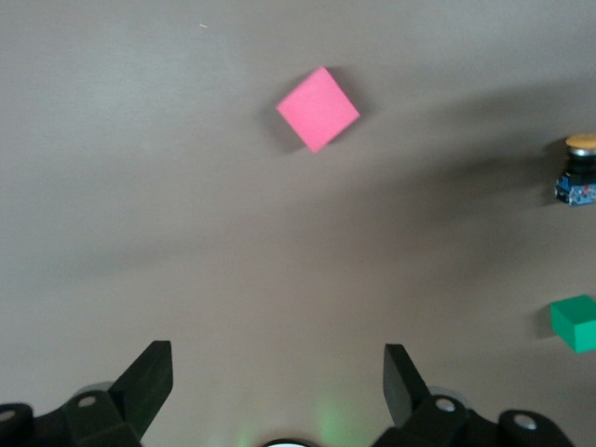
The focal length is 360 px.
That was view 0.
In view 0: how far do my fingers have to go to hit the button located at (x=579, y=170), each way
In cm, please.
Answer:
Right 33.0 cm, up 10.5 cm, forward 25.7 cm
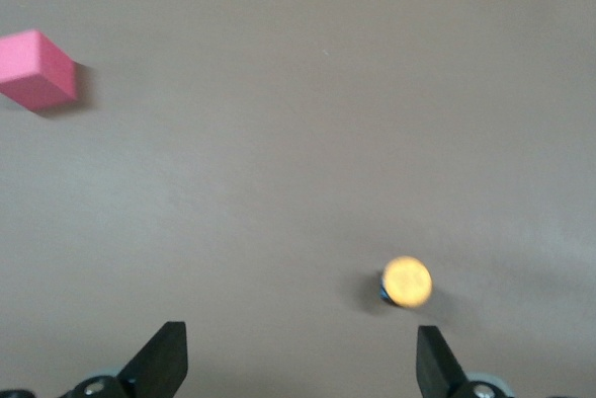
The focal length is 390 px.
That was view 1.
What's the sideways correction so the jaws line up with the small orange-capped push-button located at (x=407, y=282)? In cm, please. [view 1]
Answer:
Right 7.0 cm
